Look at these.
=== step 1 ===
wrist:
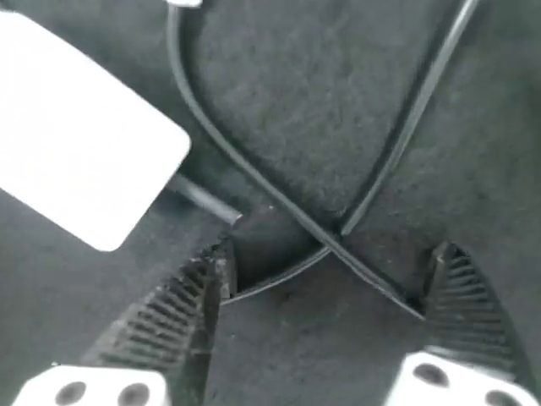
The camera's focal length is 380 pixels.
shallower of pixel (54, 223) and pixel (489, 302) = pixel (489, 302)
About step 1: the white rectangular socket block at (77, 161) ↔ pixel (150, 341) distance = 44 millimetres
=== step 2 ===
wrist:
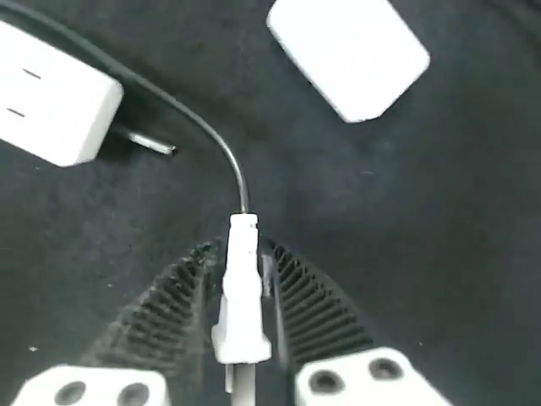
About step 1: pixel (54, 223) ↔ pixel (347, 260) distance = 92 millimetres
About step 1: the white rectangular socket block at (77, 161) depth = 89 millimetres
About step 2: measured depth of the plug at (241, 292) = 115 millimetres
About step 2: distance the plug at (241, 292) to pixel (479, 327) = 119 millimetres
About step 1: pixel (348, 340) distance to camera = 138 millimetres
